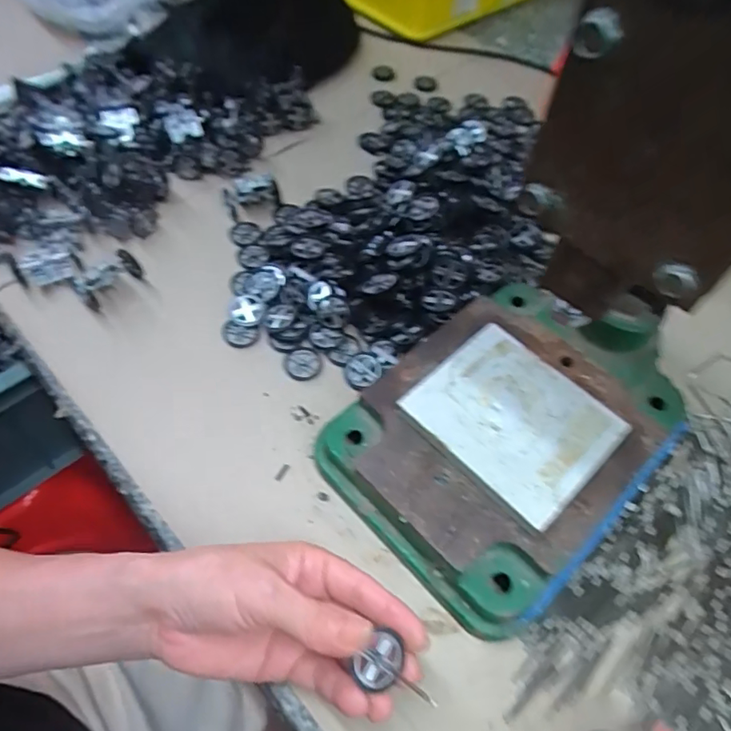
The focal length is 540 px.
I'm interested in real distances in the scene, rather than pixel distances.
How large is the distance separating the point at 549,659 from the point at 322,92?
57.8cm

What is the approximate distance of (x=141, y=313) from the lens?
0.42m

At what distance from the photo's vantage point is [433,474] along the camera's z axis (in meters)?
0.32

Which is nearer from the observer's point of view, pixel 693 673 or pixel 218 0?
pixel 693 673

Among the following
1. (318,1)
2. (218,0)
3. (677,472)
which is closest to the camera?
(677,472)

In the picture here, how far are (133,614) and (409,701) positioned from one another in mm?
148

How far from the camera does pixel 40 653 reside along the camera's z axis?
0.897 ft

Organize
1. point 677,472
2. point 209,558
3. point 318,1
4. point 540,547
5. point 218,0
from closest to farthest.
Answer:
point 209,558
point 540,547
point 677,472
point 218,0
point 318,1

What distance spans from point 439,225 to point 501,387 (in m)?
0.16

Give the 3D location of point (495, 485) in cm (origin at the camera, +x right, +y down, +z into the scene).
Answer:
(7.3, 6.7, 30.1)

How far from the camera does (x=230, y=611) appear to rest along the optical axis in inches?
9.81

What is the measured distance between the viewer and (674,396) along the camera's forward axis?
37.0cm

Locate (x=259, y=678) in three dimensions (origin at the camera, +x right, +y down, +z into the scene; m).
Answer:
(-0.053, 0.158, 0.272)

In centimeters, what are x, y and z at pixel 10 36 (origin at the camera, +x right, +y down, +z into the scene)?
(-44.2, -41.0, 67.1)

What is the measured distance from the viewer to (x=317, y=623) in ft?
0.81

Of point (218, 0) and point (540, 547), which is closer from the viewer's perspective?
point (540, 547)

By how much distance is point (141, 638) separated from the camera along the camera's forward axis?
0.26m

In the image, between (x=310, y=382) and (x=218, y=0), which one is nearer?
(x=310, y=382)

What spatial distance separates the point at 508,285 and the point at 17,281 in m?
0.38

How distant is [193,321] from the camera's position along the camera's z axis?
41.7cm

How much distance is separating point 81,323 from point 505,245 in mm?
347

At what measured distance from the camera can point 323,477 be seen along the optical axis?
1.157 ft

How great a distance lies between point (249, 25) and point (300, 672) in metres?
0.62
